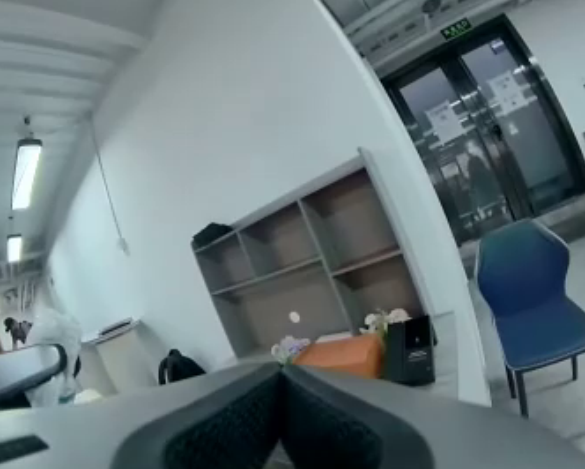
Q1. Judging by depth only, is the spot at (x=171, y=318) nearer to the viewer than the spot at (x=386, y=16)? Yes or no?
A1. yes

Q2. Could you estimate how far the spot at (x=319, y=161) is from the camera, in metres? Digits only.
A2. 0.95

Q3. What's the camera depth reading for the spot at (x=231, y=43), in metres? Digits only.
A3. 1.04

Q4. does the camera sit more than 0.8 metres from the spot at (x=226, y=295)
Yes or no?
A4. yes

